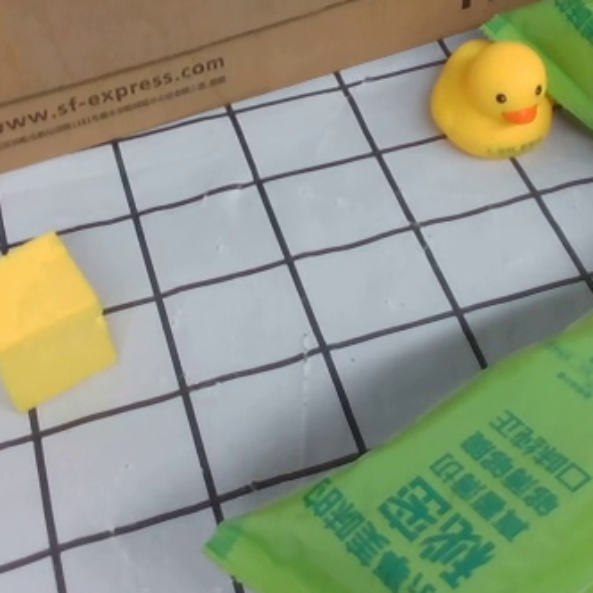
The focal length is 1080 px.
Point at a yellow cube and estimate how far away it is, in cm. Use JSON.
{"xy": [33, 308], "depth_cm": 33.4}
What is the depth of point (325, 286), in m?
0.379
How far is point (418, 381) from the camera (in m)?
0.353
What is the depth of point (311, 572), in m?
0.269
